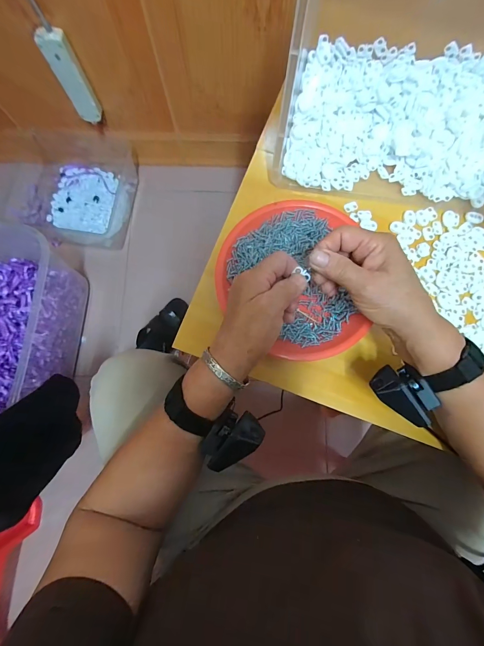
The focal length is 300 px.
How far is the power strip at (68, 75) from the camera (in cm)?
67.7
